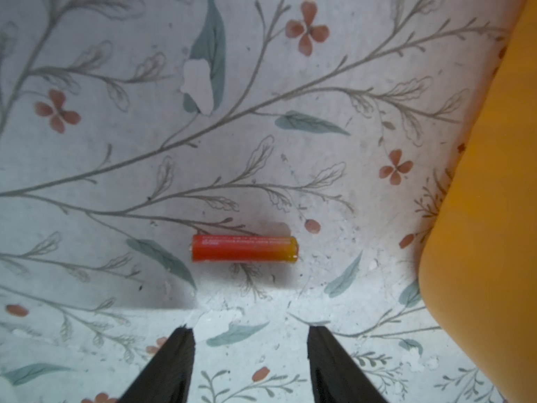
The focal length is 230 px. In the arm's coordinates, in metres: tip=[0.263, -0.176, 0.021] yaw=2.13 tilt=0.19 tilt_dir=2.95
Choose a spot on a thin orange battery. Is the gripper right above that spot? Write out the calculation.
Thin orange battery: pixel (221, 248)
Spot straight below the gripper: (253, 312)
Gap right in the picture ≈ -0.013 m
Gap up in the picture ≈ 0.033 m
Picture right, in the arm's axes = (cos(yaw), sin(yaw)) = (cos(2.13), sin(2.13)) = (-0.531, 0.848)
Picture up, in the arm's axes = (-sin(yaw), cos(yaw)) = (-0.848, -0.531)
Move = gap right × picture right + gap up × picture up = -0.013 × (-0.531, 0.848) + 0.033 × (-0.848, -0.531) = (-0.021, -0.029) m
Target = tip + move = (0.263, -0.176) + (-0.021, -0.029) = (0.242, -0.205) m
Distance to move = √((-0.021)² + (-0.029)²) = 0.036 m
Lined up (within 0.02 m)? 0.036 ≥ 0.02, so no
